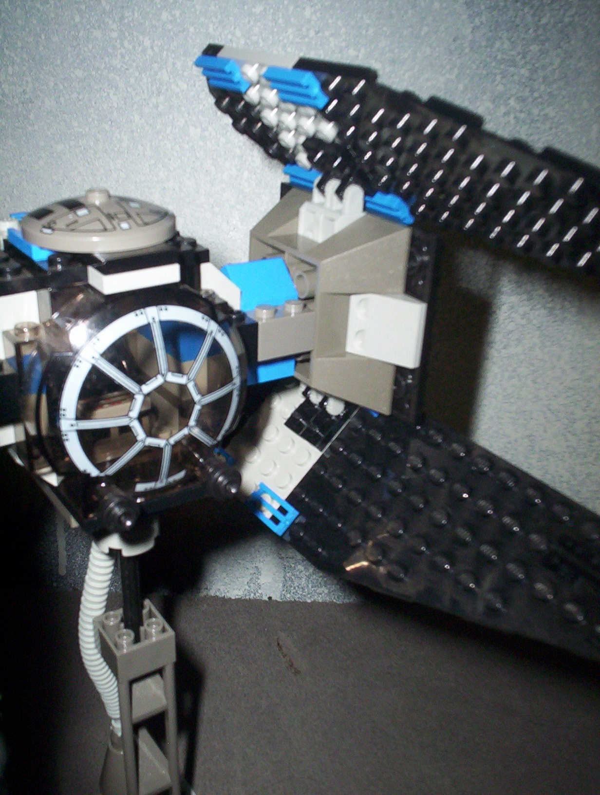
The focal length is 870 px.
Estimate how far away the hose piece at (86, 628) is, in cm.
25.0
